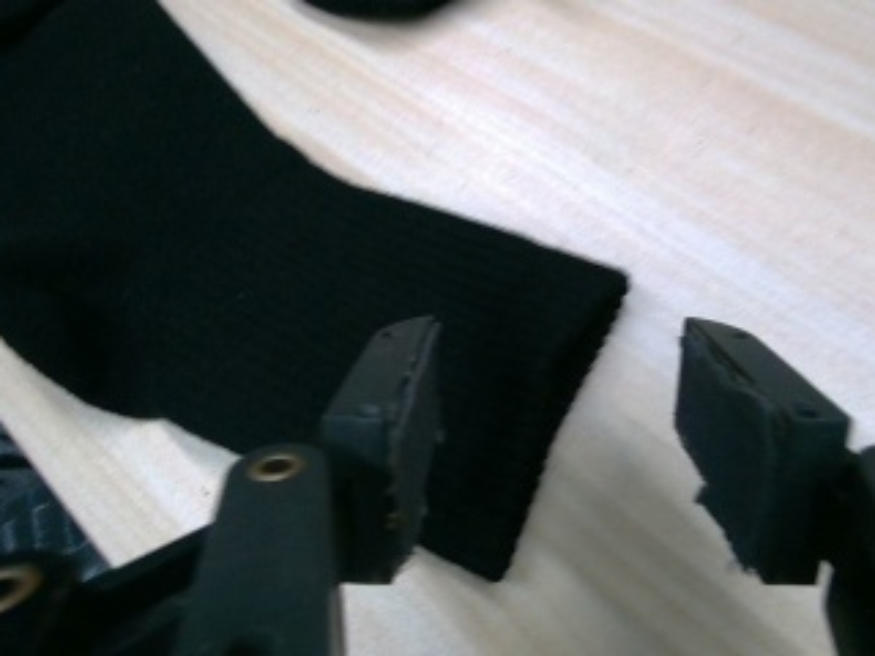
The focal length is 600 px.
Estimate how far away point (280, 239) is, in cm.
15.4
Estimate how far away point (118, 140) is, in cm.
17.7
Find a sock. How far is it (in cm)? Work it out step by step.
Pixel: (187, 274)
Opposite edges: (150, 416), (301, 156)
Size in the image = sqrt((301 - 150)^2 + (416 - 156)^2) = 301 px
True size: about 7.8 cm
Depth = focal length * true size / size in the image = 600 * 7.8 / 301 = 15.5 cm
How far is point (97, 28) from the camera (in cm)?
19.8
